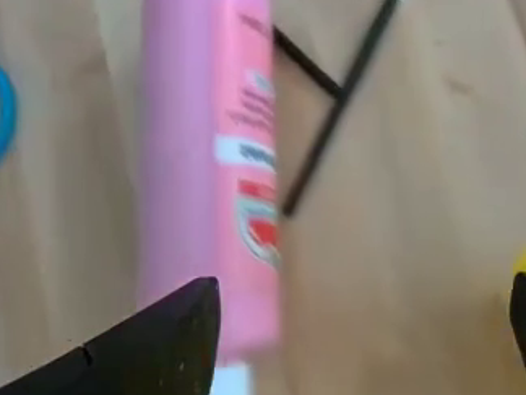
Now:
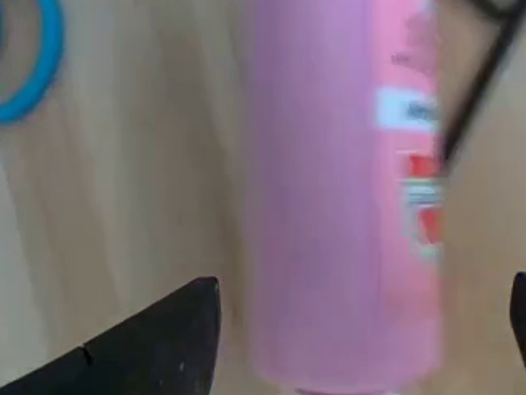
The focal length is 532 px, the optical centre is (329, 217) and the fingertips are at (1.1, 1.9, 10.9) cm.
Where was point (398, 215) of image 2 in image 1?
[238, 224]
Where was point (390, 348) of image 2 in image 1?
[233, 318]
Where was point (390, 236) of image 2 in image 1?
[233, 239]
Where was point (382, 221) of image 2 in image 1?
[226, 229]
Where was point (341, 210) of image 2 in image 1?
[195, 220]
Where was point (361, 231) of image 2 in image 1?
[209, 235]
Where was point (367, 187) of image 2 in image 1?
[213, 204]
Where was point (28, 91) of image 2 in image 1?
out of view
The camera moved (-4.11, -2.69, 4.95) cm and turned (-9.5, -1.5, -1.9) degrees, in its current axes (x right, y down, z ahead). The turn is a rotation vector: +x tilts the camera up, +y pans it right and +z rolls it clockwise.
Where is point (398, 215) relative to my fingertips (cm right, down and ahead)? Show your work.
In image 1: (238, 224)
Lens distortion: small
With the camera's turn undone = (238, 224) rotated by (9.5, 1.5, 1.9) degrees = (253, 132)
Parallax in x = 253 - 398 = -145 px
Pixels from centre = 253 - 329 = -76 px
Depth = (focal length * move right - pixels from centre * move ahead) / parallax = (532 * (-4.11) - (-76) * 4.95) / (-145) = (-2186.52 - (-376.2)) / (-145) = -1810.32 / (-145) = 12.5 cm
Right of the camera = (x - centre x) * depth / focal length = (398 - 329) * 12.5 / 532 = 1.6 cm
Down from the camera = (y - centre y) * depth / focal length = (215 - 217) * 12.5 / 532 = 0.0 cm
Offset = (right, down, depth) - fingertips = (1.6, 0.0, 12.5) - (1.1, 1.9, 10.9) = (0.5, -1.9, 1.6) cm
Between the fingers? no
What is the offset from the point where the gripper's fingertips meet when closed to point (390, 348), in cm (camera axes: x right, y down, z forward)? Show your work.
In image 1: (233, 318)
Lens distortion: small
With the camera's turn undone = (233, 318) rotated by (9.5, 1.5, 1.9) degrees = (247, 225)
Parallax in x = 247 - 390 = -143 px
Pixels from centre = 247 - 329 = -82 px
Depth = (focal length * move right - pixels from centre * move ahead) / parallax = (532 * (-4.11) - (-82) * 4.95) / (-143) = (-2186.52 - (-405.9)) / (-143) = -1780.62 / (-143) = 12.5 cm
Right of the camera = (x - centre x) * depth / focal length = (390 - 329) * 12.5 / 532 = 1.4 cm
Down from the camera = (y - centre y) * depth / focal length = (348 - 217) * 12.5 / 532 = 3.1 cm
Offset = (right, down, depth) - fingertips = (1.4, 3.1, 12.5) - (1.1, 1.9, 10.9) = (0.3, 1.2, 1.6) cm
Between the fingers? maybe
